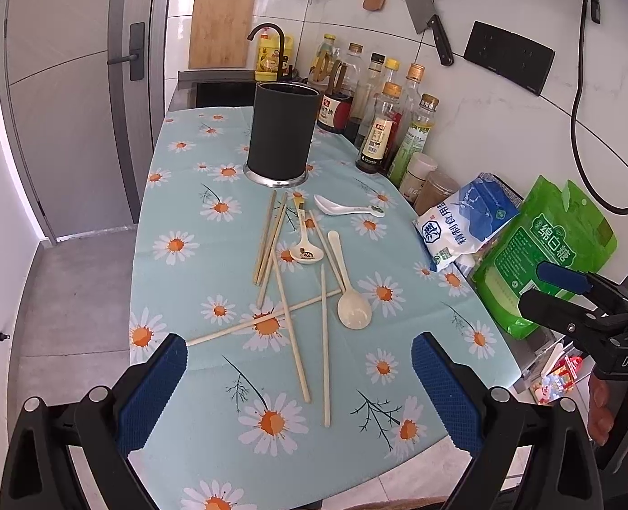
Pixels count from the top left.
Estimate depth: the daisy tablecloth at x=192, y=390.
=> The estimated depth of the daisy tablecloth at x=192, y=390 from the camera is 8.7 inches.
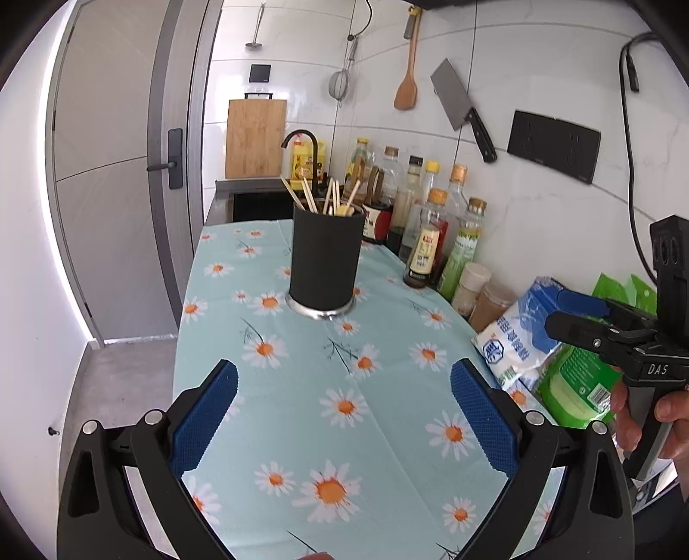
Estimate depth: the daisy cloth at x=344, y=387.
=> The estimated depth of the daisy cloth at x=344, y=387 from the camera is 12.2 inches.
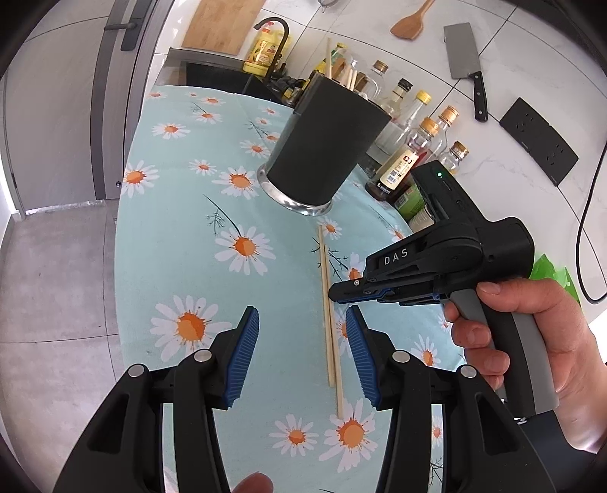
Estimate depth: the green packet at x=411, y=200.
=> The estimated depth of the green packet at x=411, y=200 from the camera is 17.2 inches.
